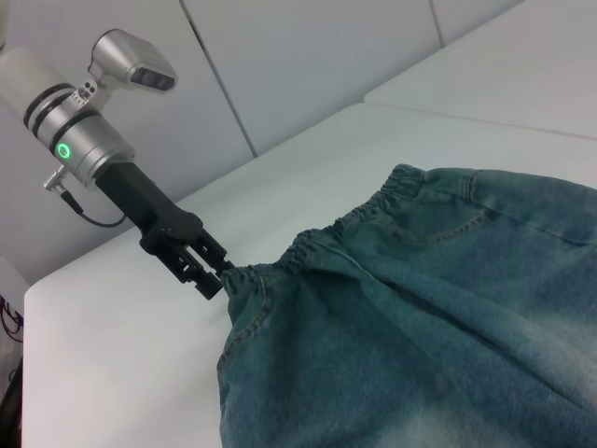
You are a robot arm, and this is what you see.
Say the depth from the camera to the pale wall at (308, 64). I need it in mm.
925 millimeters
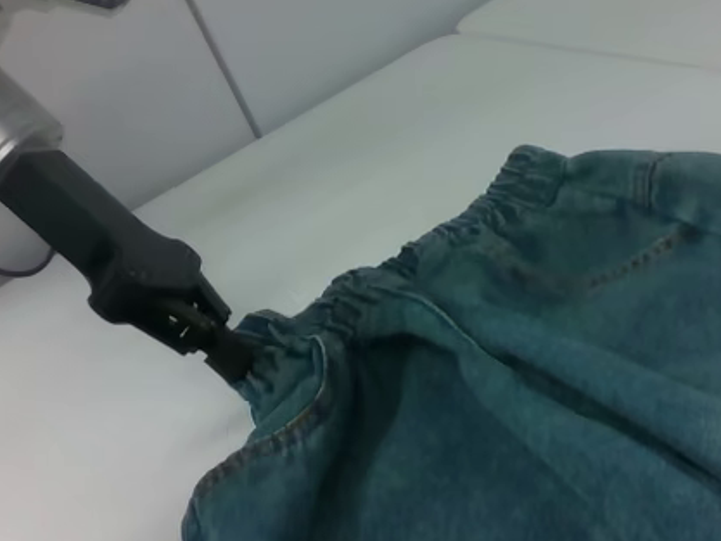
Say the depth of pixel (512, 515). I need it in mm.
384 millimeters
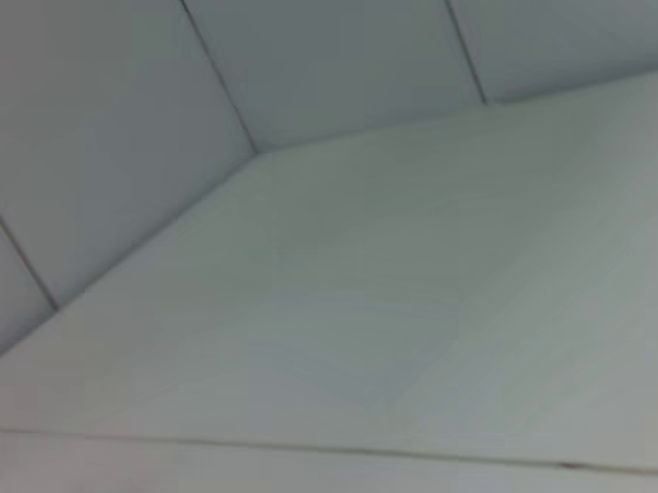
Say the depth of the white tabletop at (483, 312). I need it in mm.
574 millimeters
